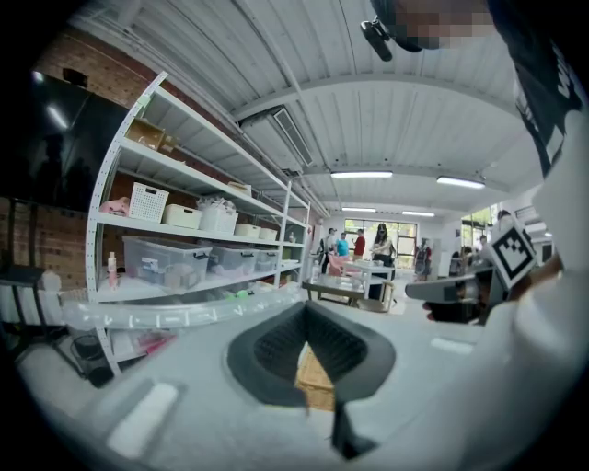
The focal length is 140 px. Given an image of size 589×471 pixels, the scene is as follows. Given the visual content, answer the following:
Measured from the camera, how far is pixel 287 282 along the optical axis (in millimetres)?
2515

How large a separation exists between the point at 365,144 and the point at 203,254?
8.876ft

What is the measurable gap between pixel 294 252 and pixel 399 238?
4491 millimetres

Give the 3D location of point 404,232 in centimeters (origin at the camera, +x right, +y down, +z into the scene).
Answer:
(412.0, -10.3, 465.2)

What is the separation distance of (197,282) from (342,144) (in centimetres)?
274.0

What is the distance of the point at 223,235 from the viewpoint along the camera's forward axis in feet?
3.541

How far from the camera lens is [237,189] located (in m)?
1.235

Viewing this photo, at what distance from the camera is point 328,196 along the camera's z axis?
4.457 meters

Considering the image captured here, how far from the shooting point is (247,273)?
1.386 meters

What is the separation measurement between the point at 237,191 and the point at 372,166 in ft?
8.548

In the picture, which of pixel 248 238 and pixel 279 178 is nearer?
pixel 248 238

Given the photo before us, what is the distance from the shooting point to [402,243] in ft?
15.395

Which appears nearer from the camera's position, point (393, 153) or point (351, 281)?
point (351, 281)

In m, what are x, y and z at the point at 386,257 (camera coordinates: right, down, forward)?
(1.552, 0.394, 2.216)

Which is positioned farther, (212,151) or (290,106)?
(290,106)

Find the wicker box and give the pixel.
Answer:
(315, 381)

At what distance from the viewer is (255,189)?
2133 mm

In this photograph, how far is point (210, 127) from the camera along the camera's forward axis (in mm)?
796
